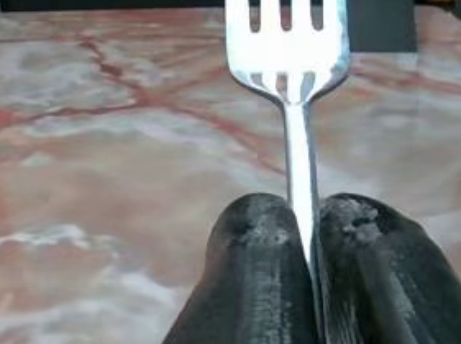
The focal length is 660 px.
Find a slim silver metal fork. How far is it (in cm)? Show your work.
Position in the image: (305, 58)
Edge pixels: (237, 79), (343, 79)
Size in pixels = 343 − 237 = 106 px
Physical size ≈ 2.1 cm
Distance = focal length × physical size / size in pixels = 660 × 2.1 / 106 = 13.1 cm
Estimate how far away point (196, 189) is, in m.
0.338
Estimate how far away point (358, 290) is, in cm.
7.1
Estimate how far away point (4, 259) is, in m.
0.285
